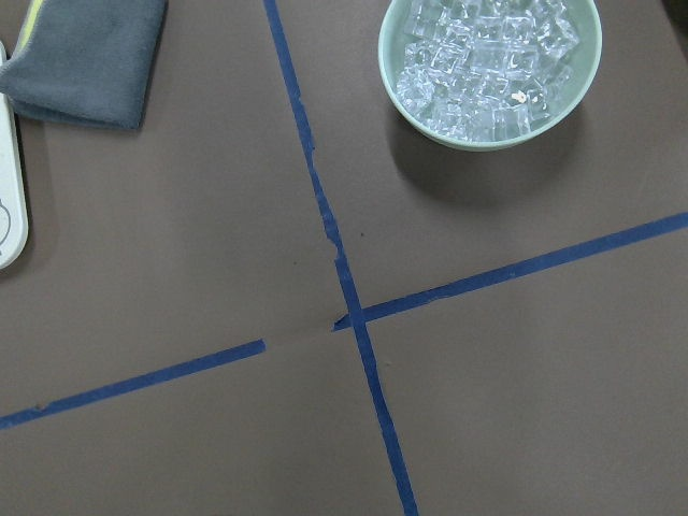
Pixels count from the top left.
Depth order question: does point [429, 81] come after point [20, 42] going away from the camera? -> no
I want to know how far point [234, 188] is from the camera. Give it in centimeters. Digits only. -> 38.8
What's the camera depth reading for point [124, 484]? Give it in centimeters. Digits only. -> 37.6
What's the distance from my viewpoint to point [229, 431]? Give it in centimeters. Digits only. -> 36.7
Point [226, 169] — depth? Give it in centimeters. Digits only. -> 39.1
